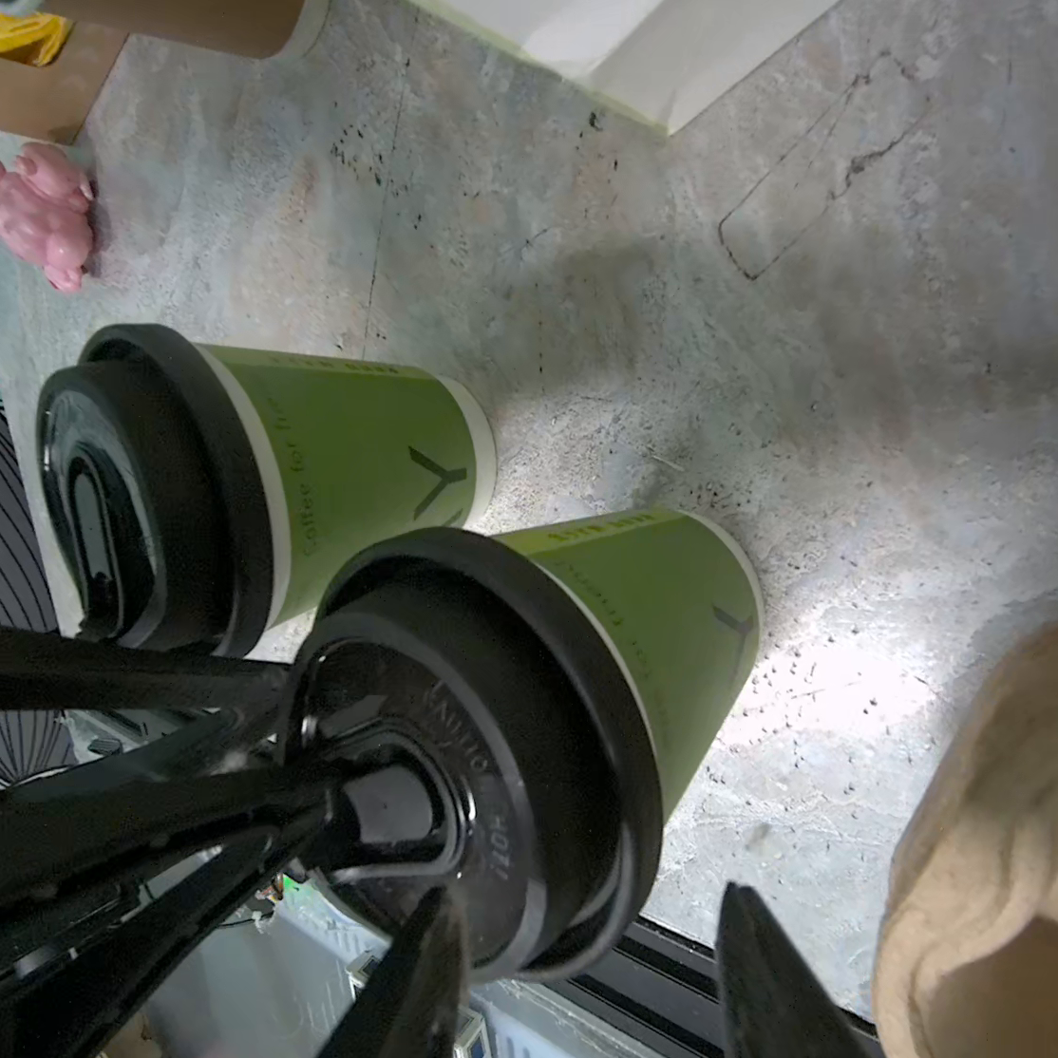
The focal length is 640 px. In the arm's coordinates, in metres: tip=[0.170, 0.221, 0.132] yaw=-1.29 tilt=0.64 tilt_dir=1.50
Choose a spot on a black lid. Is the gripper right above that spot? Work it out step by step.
Black lid: pixel (456, 651)
Spot straight below the gripper: (643, 848)
Error right in the image ~ -0.027 m
Error up in the image ~ 0.032 m
Image right, in the arm's axes = (cos(yaw), sin(yaw)) = (cos(-1.29), sin(-1.29)) = (0.277, -0.961)
Image up, in the arm's axes = (-sin(yaw), cos(yaw)) = (0.961, 0.277)
Move = error right * image right + error up * image up = -0.027 * (0.277, -0.961) + 0.032 * (0.961, 0.277) = (0.023, 0.035) m
Goal = tip + move = (0.170, 0.221) + (0.023, 0.035) = (0.193, 0.256) m
Length of the move = sqrt(0.023**2 + 0.035**2) = 0.042 m
Lined up (within 0.02 m)? 0.042 >= 0.02, so no
